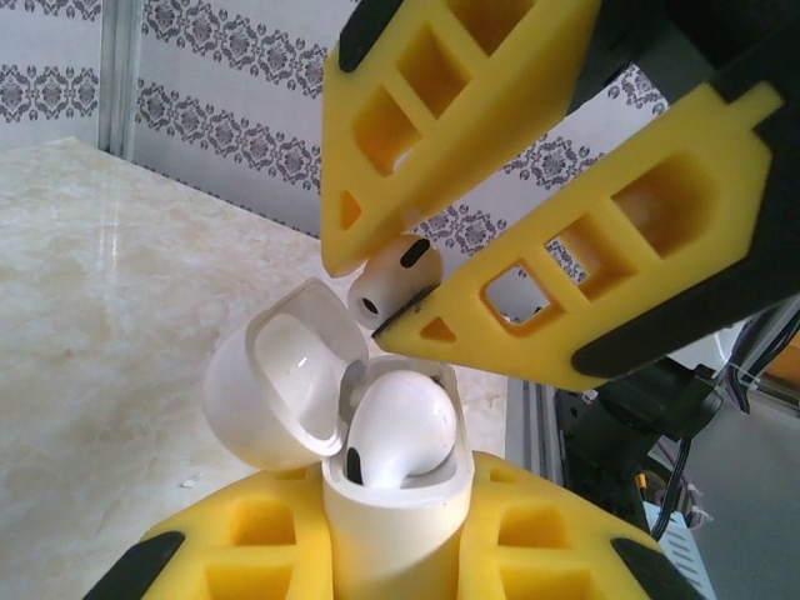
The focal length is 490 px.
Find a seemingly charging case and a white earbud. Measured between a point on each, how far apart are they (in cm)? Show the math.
Seemingly charging case: at (281, 399), depth ~ 6.2 cm
White earbud: at (401, 436), depth ~ 6.8 cm
Difference across the image ~ 1.7 cm
Depth difference = 6.8 - 6.2 = 0.6 cm
Straight-line distance = sqrt(difference across the image**2 + depth difference**2) = sqrt(1.7**2 + 0.6**2) = 1.8 cm
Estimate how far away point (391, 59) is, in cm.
7.3
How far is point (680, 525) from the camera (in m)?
0.434
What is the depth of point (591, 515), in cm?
6.8
